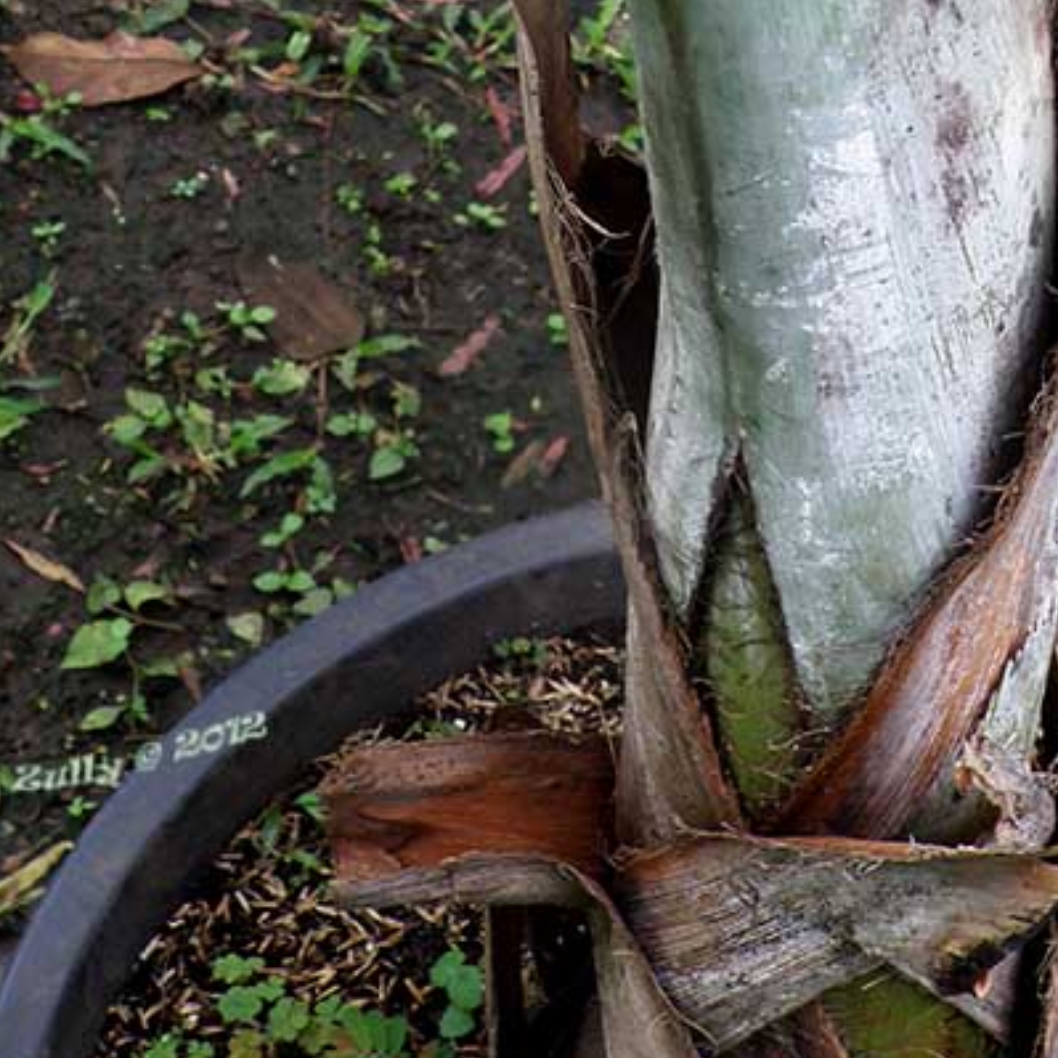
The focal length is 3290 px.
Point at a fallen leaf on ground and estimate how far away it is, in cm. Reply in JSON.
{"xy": [102, 64], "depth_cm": 141.1}
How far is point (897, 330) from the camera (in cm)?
66.2
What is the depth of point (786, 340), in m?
0.662
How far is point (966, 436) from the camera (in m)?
0.690
